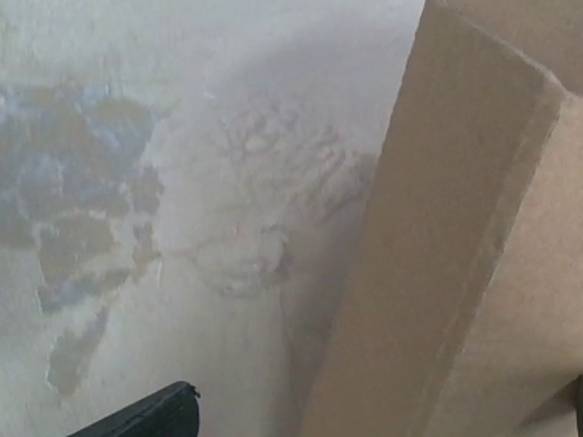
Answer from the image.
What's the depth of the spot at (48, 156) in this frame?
Maybe 26.2 centimetres.
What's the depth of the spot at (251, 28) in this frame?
Maybe 33.7 centimetres.
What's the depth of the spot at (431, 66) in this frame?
Maybe 15.5 centimetres.
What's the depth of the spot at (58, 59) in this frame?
Maybe 27.3 centimetres.
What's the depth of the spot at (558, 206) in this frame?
Maybe 11.5 centimetres.
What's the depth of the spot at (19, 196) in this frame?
Maybe 25.1 centimetres.
